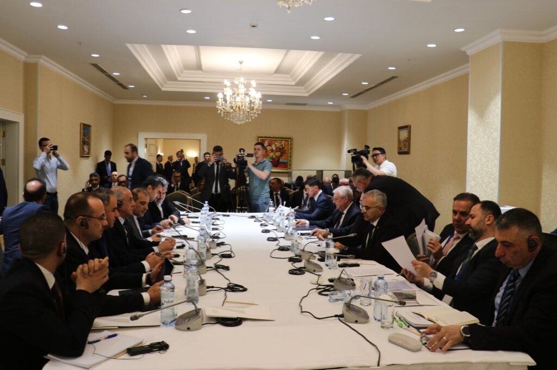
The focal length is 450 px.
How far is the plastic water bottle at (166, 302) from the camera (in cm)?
212.1
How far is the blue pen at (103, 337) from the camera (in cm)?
179.7
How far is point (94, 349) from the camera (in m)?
1.69
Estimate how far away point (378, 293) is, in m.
2.31
